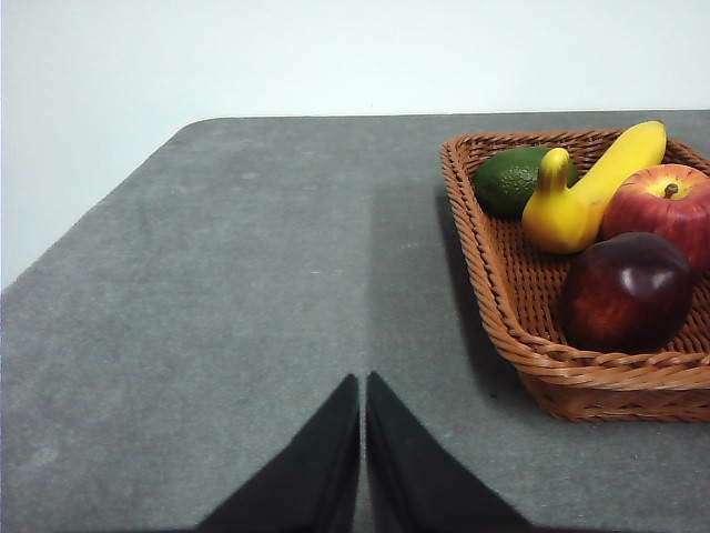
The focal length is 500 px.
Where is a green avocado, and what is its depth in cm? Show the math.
Position in the image: (513, 181)
Opposite edges: (491, 213), (518, 146)
Size in pixels = √((518 - 491)² + (213 - 146)²) = 72 px
Actual size ≈ 5.6 cm
Depth = focal length · actual size / size in pixels = 500 · 5.6 / 72 = 38.9 cm
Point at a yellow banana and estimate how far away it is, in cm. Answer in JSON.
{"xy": [588, 194], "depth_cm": 34.2}
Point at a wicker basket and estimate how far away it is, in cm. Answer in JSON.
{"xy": [488, 279], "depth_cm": 26.2}
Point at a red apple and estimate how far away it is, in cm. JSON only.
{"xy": [662, 202], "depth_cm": 29.8}
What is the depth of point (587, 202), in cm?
33.3
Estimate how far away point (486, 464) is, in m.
0.235
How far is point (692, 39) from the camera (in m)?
0.653
